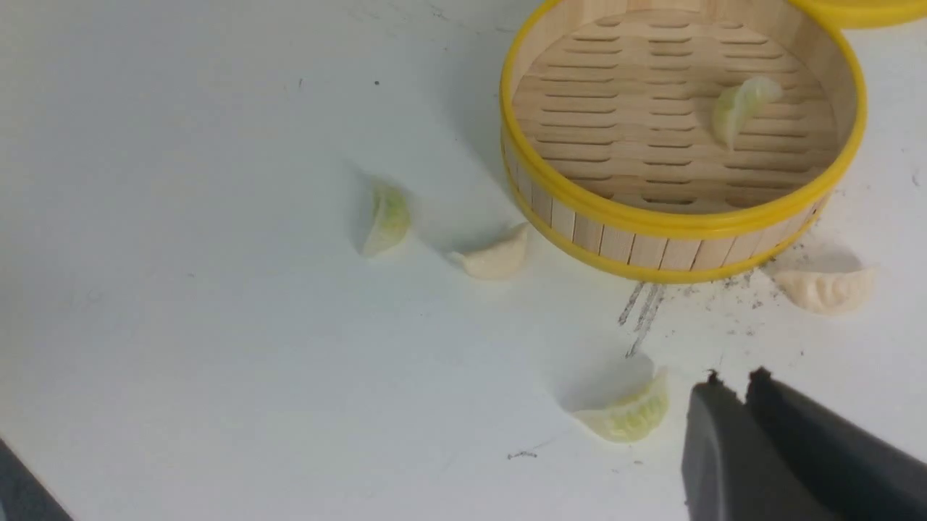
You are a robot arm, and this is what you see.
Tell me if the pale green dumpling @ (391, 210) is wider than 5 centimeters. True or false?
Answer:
False.
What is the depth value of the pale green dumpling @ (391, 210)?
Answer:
45.0 centimeters.
